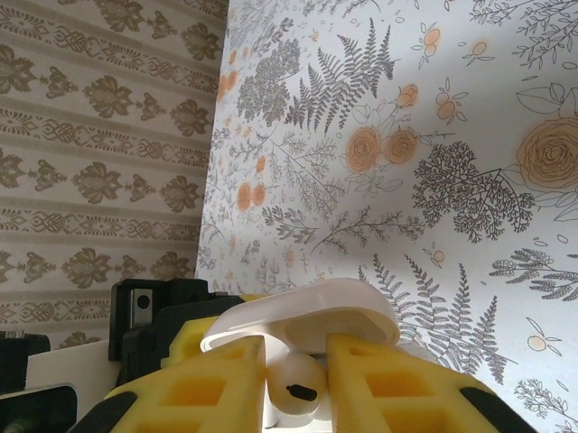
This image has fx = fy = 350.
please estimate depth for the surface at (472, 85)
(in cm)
23.2 cm
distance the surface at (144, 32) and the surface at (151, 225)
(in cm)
33.2 cm
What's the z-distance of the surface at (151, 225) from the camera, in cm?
62.9 cm
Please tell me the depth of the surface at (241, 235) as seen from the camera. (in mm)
478 mm
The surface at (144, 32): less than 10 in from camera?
no
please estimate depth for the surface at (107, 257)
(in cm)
59.4 cm
